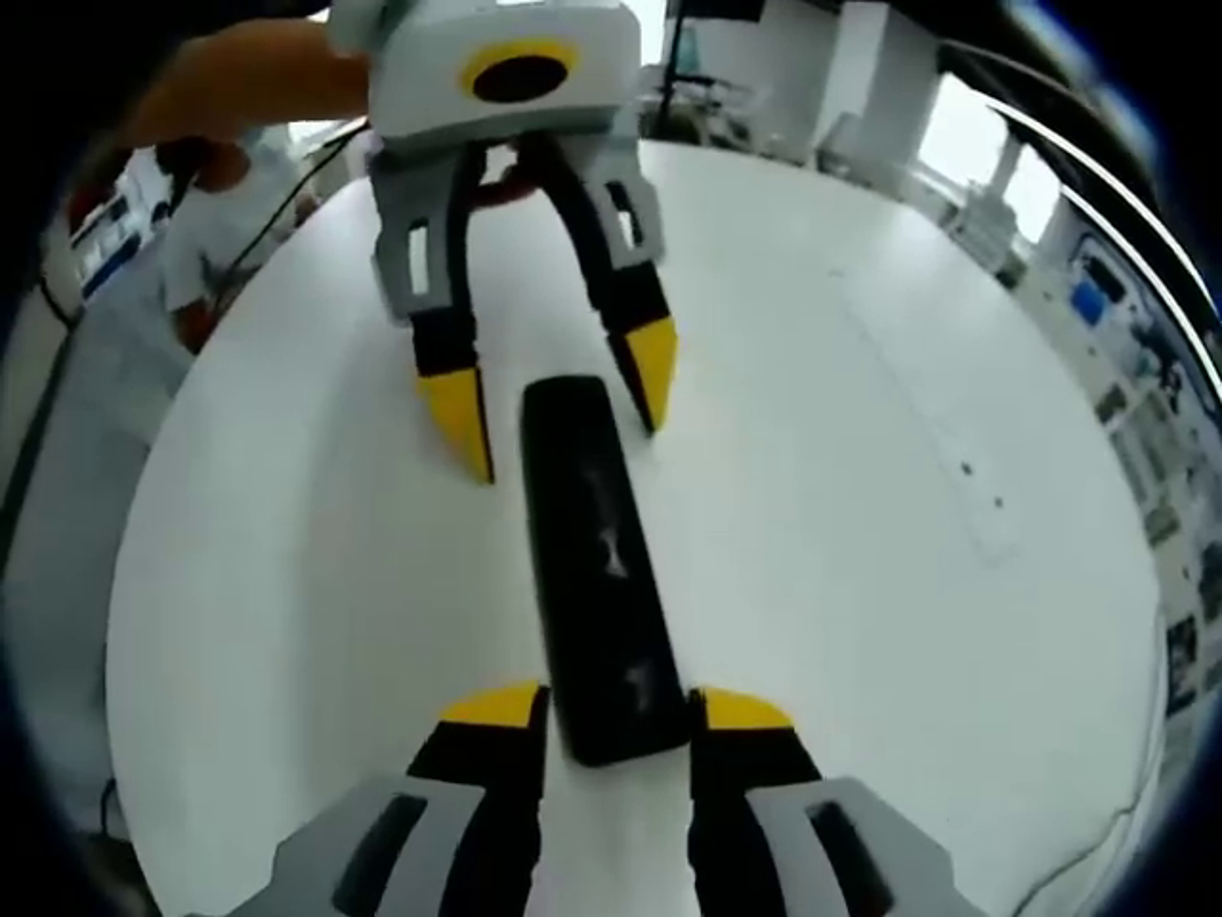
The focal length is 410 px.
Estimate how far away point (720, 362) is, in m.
0.20
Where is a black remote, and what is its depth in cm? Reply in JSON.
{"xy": [621, 705], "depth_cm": 10.8}
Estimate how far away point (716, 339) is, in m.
0.21
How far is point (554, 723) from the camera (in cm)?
11.8
